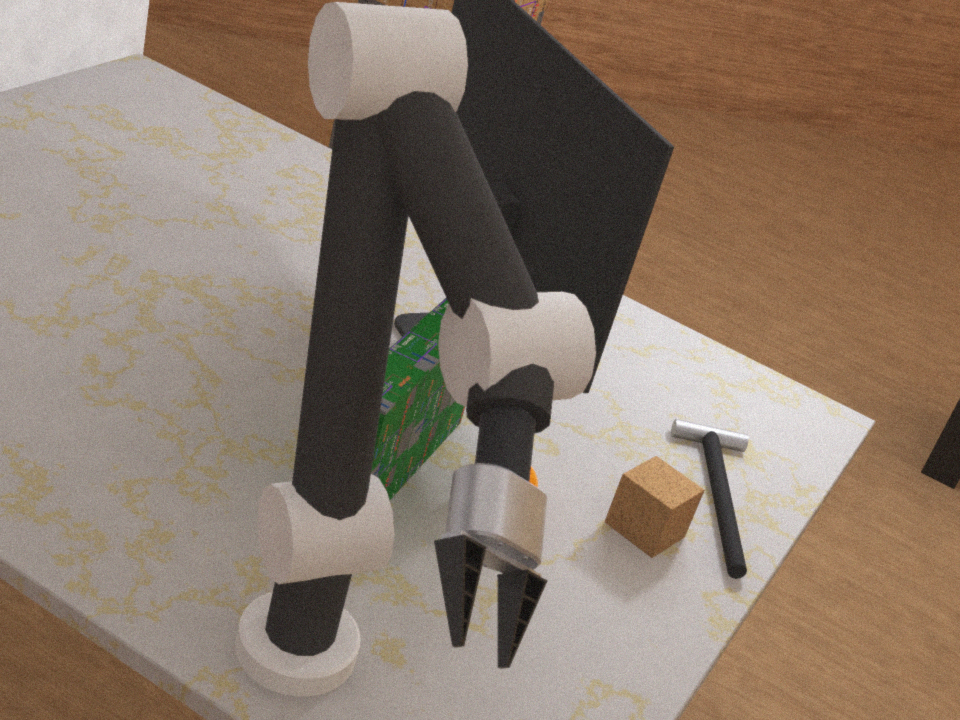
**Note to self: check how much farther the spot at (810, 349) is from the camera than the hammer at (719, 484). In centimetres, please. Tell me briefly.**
By about 201 centimetres.

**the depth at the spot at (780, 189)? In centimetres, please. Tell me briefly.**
484 centimetres or so.

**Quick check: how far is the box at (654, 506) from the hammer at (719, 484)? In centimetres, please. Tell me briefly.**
Roughly 19 centimetres.

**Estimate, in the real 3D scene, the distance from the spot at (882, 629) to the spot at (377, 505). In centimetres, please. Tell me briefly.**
Around 189 centimetres.

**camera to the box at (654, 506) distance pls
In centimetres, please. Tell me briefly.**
Somewhere near 175 centimetres.

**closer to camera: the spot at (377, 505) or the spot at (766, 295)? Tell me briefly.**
The spot at (377, 505) is closest.

